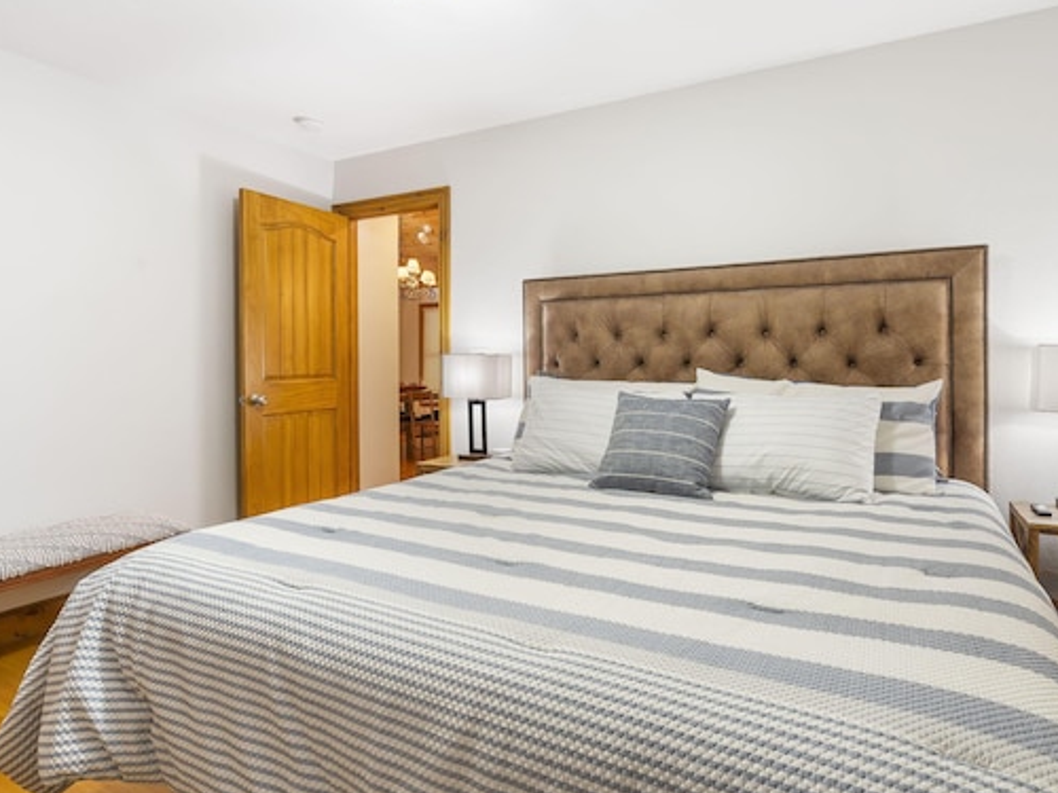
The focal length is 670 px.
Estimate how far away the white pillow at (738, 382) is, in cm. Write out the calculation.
Endpoints: (695, 375), (790, 388)
True size ≈ 37.1 cm
Size in pixels = √((790 - 695)² + (388 - 375)²) = 96 px
Distance from the camera = focal length × true size / size in pixels = 670 × 37.1 / 96 = 258.9 cm
